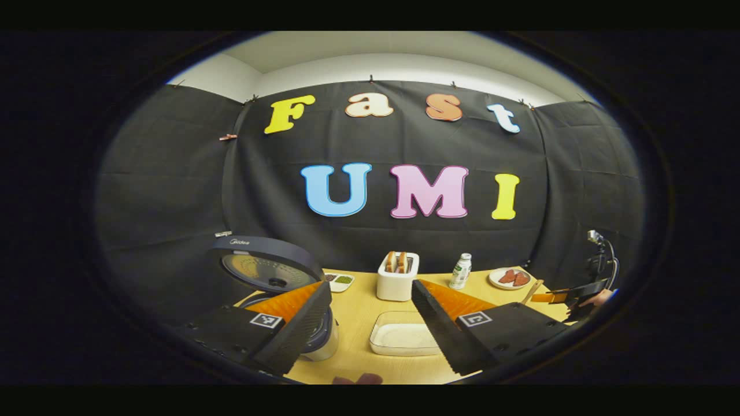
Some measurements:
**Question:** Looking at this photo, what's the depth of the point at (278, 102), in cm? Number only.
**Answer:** 74.9

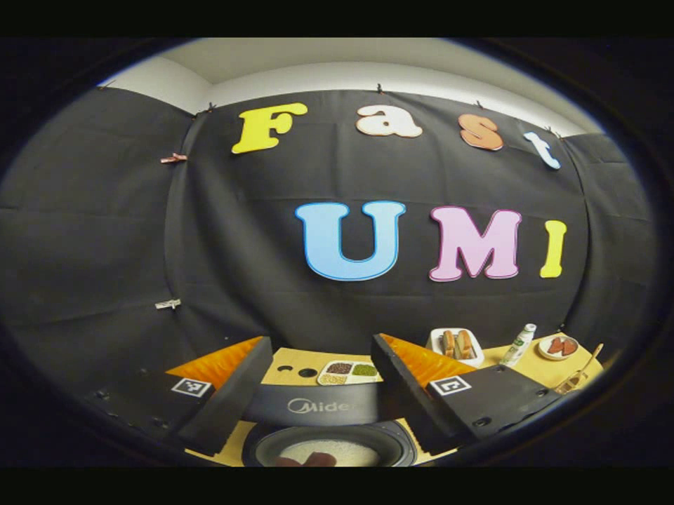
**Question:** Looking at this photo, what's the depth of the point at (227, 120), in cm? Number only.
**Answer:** 62.0

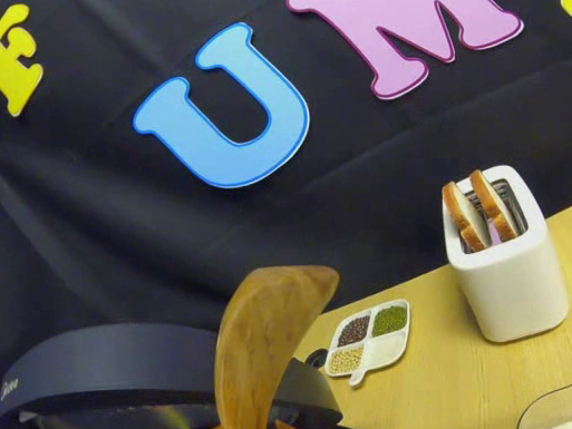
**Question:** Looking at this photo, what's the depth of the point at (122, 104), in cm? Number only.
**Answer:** 68.9

